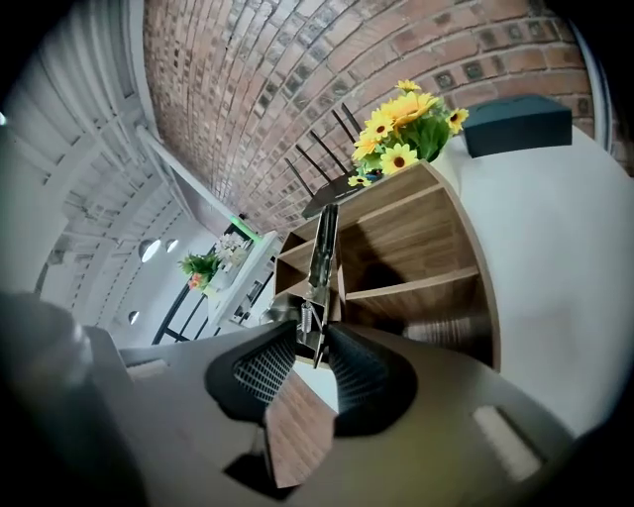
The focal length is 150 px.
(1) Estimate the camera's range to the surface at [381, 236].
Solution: 0.12 metres
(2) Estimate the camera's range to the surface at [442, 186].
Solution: 0.08 metres
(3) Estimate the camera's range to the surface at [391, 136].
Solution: 0.14 metres
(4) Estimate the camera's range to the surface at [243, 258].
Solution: 0.89 metres
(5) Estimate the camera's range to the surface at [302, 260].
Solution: 0.18 metres
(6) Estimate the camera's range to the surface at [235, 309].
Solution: 0.67 metres
